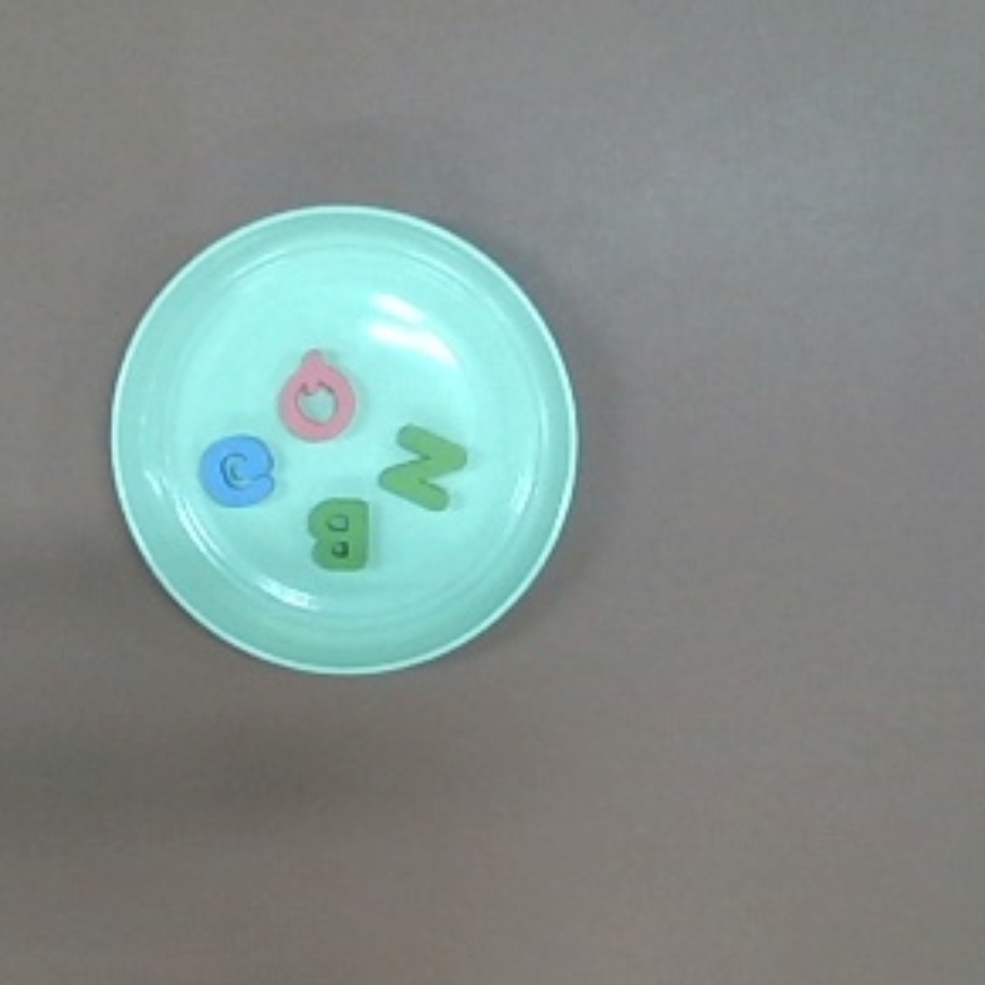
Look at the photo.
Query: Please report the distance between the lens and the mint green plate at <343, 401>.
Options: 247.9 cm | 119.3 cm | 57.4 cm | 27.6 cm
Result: 57.4 cm
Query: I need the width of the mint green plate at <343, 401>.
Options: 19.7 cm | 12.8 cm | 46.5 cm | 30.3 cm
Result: 19.7 cm
